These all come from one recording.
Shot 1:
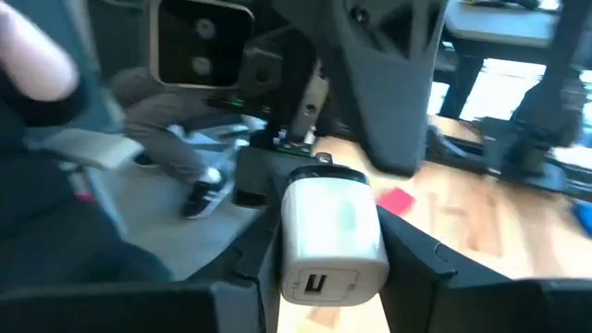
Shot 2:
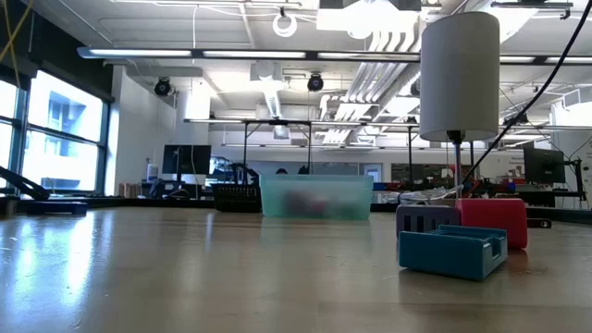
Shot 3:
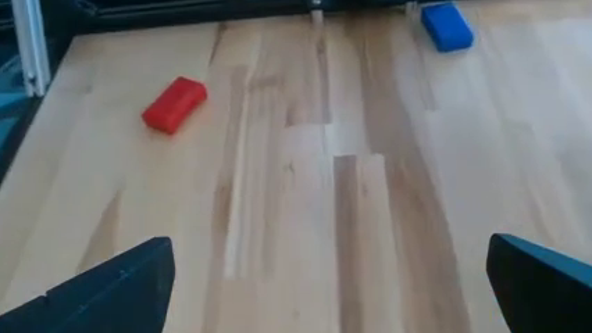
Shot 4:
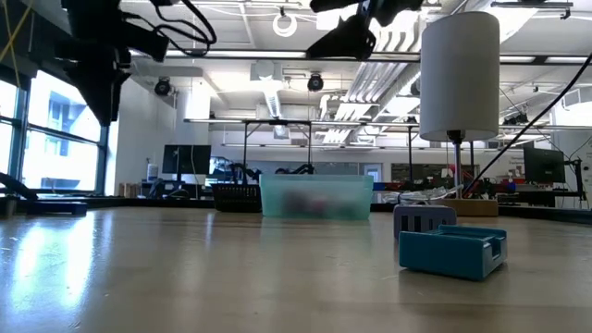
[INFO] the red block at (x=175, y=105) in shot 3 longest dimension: 0.07 m
